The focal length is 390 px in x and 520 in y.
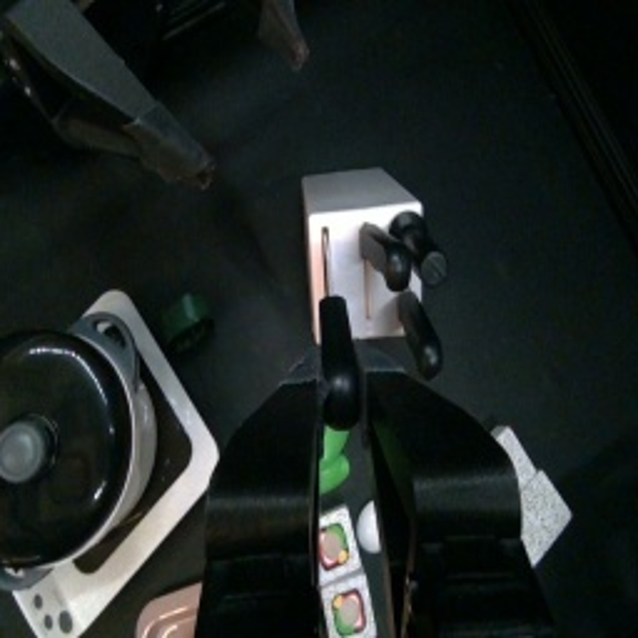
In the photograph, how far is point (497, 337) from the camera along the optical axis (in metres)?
0.36

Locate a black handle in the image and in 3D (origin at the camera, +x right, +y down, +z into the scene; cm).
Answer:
(337,375), at (0.5, 1.3, 12.2)

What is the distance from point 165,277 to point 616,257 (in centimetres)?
43.4

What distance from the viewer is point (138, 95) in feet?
0.52

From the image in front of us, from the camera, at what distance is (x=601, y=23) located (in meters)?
0.37

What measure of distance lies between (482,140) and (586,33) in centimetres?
12.4

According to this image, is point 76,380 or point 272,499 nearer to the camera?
point 272,499

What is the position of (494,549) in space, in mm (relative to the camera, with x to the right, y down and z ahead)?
(31, 31, 70)

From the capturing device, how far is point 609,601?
320mm

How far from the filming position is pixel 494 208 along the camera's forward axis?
385 millimetres

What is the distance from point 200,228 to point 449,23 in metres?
0.32

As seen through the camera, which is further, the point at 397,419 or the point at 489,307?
the point at 489,307

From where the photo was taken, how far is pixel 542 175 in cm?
39.2

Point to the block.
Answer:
(357, 230)

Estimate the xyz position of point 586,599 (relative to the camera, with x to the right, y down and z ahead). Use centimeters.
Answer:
(22.0, 17.5, 32.0)

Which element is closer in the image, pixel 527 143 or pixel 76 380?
pixel 76 380

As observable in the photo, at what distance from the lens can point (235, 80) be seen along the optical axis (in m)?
0.41

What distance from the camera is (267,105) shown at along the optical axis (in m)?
0.41

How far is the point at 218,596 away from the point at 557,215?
0.42 metres
